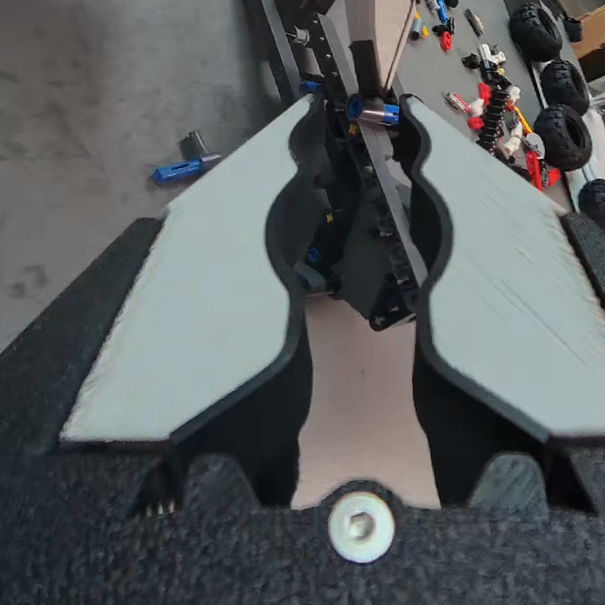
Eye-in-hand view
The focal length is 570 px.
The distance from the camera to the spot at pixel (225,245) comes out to 0.091 meters.
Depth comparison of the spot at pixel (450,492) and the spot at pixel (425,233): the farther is the spot at pixel (450,492).
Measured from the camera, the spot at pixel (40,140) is 0.165 meters away.
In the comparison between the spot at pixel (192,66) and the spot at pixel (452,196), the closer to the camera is the spot at pixel (452,196).
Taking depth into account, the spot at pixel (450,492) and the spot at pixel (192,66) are 0.197 meters apart.
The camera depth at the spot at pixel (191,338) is 0.080 meters.
